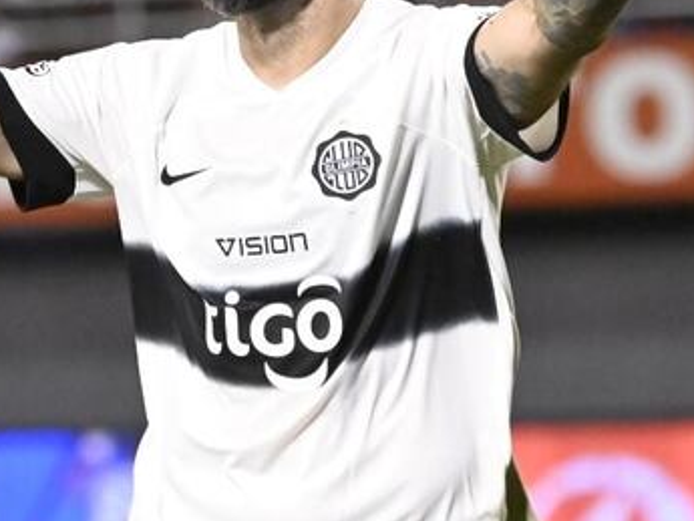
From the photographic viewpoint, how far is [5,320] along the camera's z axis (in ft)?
68.3

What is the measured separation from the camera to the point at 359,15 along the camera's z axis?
5206mm

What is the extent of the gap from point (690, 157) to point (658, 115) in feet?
1.14

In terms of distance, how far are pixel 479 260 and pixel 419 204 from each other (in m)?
0.15

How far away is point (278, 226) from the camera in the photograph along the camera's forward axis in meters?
4.97

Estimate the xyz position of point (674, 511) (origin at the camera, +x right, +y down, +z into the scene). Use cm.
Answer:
(175, 134, 1598)

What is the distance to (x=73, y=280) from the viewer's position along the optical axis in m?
20.6

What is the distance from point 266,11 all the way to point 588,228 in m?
15.0

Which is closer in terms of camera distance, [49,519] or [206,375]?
[206,375]

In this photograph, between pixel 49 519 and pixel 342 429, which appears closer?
pixel 342 429

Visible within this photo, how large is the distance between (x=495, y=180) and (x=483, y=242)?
0.14 metres

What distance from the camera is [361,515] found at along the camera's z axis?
494 cm

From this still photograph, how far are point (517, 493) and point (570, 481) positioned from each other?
11.1m

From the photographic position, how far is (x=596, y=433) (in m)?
16.2

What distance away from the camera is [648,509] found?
52.6 feet

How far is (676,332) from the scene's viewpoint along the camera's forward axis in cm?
1979

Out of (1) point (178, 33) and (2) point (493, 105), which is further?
(1) point (178, 33)

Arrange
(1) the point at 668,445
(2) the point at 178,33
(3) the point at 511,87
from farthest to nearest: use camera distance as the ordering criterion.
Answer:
(2) the point at 178,33
(1) the point at 668,445
(3) the point at 511,87

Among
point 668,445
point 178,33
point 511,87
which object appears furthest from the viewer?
point 178,33

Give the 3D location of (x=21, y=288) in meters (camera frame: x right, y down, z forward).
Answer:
(-2.30, 0.20, 20.76)

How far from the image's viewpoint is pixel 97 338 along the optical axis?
20.6 meters

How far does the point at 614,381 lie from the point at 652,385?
253 millimetres

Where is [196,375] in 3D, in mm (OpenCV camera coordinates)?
(-257, 196, 5039)
